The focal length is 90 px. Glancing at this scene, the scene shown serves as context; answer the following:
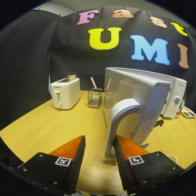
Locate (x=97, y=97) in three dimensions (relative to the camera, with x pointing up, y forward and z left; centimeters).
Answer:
(0.1, 51.9, 0.1)

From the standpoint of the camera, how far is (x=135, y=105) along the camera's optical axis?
4.14 inches

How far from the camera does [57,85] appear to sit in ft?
1.38

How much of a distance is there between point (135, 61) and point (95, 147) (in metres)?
0.74

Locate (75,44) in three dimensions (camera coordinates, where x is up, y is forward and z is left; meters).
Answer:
(0.608, 0.716, 0.220)

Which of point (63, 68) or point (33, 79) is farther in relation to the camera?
point (63, 68)

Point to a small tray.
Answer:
(188,112)

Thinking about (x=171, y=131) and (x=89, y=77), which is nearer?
(x=171, y=131)

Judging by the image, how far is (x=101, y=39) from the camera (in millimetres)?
651

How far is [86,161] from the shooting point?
0.600 feet

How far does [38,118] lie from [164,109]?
65.5cm

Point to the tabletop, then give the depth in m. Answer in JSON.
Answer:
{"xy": [52, 128], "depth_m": 0.316}

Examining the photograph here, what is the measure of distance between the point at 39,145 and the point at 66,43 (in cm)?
99.1

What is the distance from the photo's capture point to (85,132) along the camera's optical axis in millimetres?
309

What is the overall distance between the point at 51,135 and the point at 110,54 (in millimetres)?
783

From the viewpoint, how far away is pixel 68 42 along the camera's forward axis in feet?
2.35

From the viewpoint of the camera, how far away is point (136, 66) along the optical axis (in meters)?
0.66

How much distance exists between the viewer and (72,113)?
0.44 m

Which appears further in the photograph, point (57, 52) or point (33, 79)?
point (57, 52)
